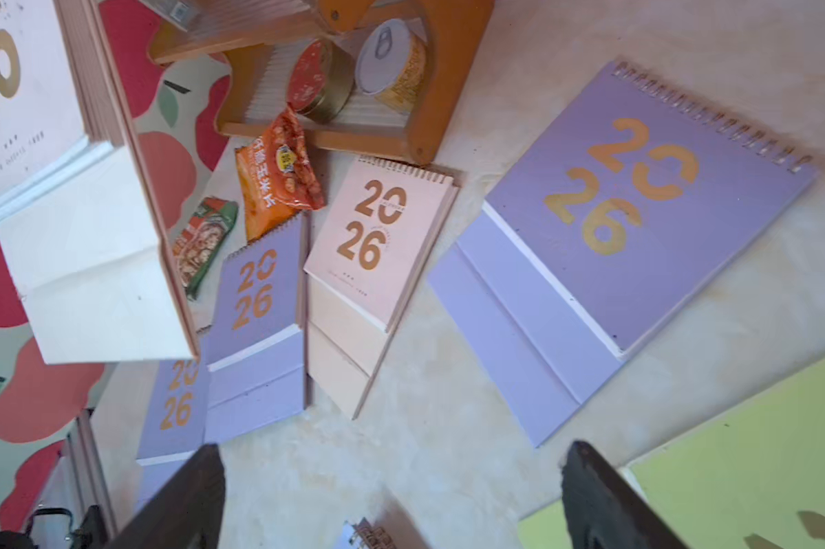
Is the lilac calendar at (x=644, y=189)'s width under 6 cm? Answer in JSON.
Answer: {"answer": false}
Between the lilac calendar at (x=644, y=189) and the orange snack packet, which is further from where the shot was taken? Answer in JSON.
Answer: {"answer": "orange snack packet"}
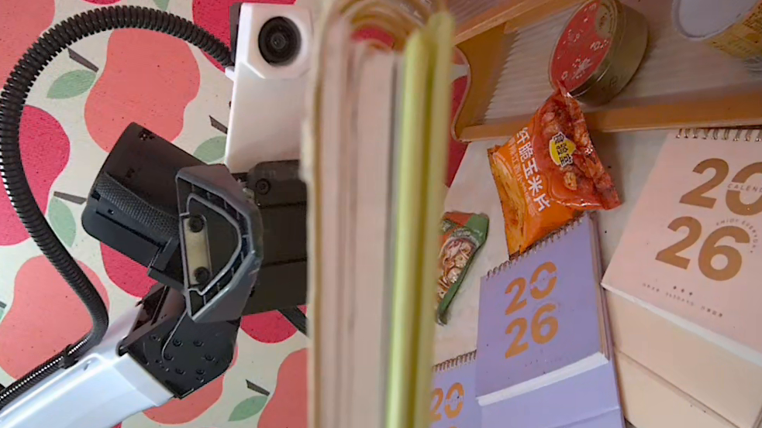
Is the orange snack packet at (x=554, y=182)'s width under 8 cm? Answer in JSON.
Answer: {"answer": false}
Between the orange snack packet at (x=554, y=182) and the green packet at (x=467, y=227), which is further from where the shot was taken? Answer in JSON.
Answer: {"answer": "green packet"}
